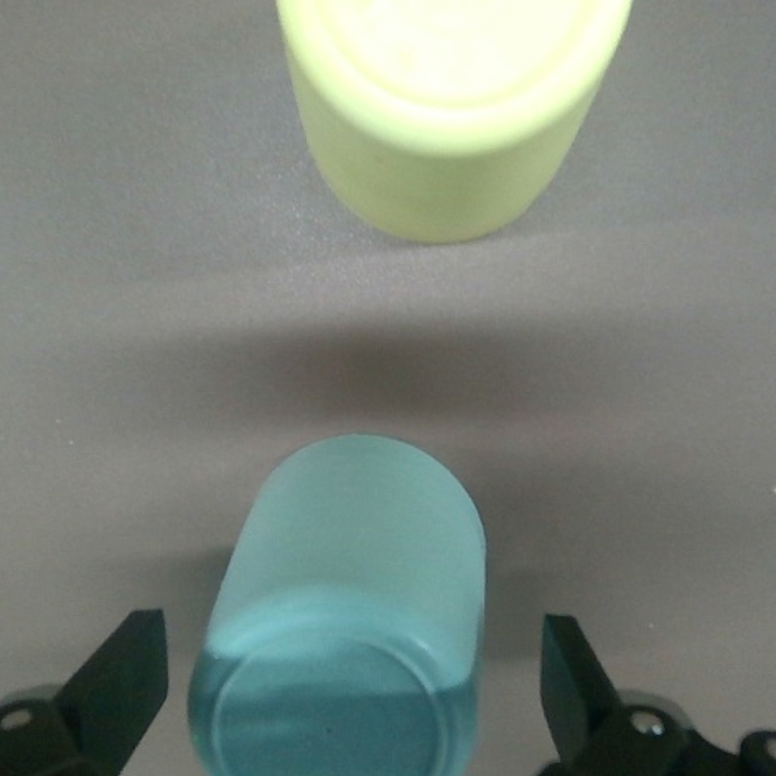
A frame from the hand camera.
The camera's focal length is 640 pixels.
Lining up the fingers on the yellow cup at column 444, row 107 means moving them 0.017 metres right and 0.112 metres up.
For the fingers to line up with the light blue cup at column 335, row 682, the hand should shift 0.002 metres left.
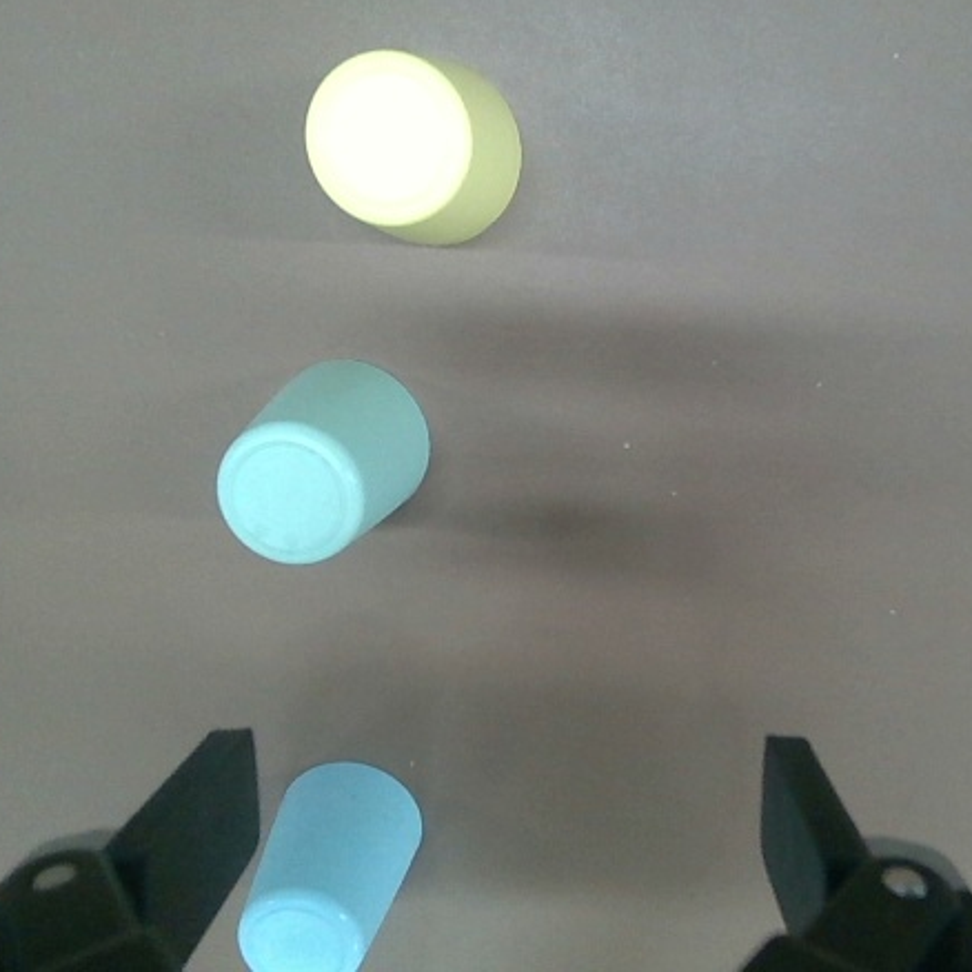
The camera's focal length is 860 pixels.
Lining up the fingers on the light blue cup at column 331, row 456 means moving them 0.077 metres left and 0.037 metres up.
For the fingers to line up with the yellow cup at column 409, row 134, the hand should shift 0.043 metres left.
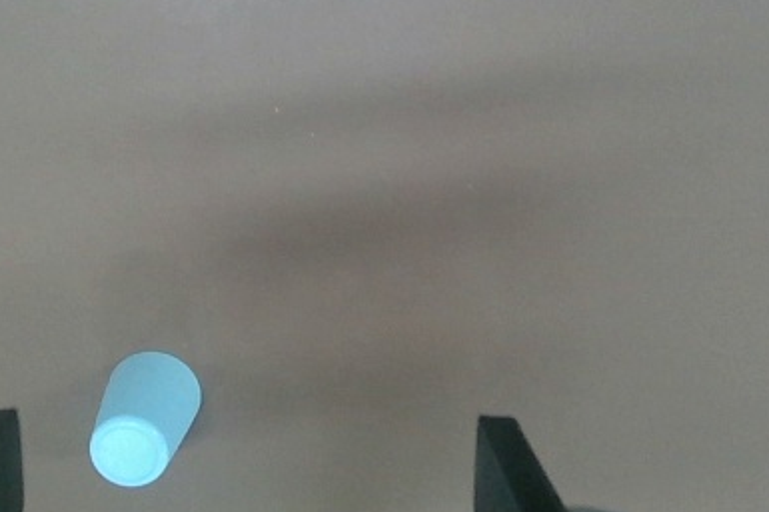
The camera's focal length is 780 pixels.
For the fingers to line up with the light blue cup at column 152, row 395, the hand should shift 0.099 metres left.
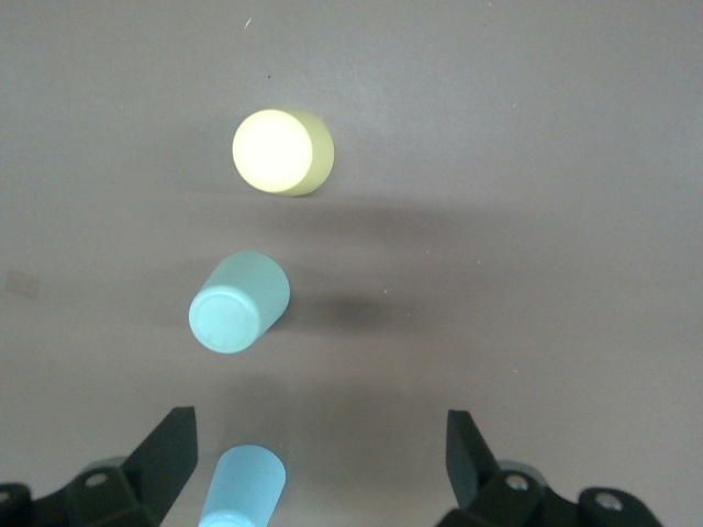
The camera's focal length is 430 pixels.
For the fingers to line up with the light blue cup at column 245, row 295, the hand should shift 0.070 metres left.
